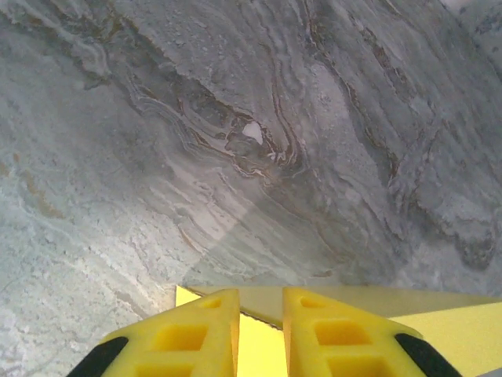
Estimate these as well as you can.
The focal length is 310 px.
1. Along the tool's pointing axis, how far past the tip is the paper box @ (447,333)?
~4.8 cm
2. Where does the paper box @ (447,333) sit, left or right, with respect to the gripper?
right
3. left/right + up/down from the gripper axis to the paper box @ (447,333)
10.3 cm to the right, then 7.1 cm down
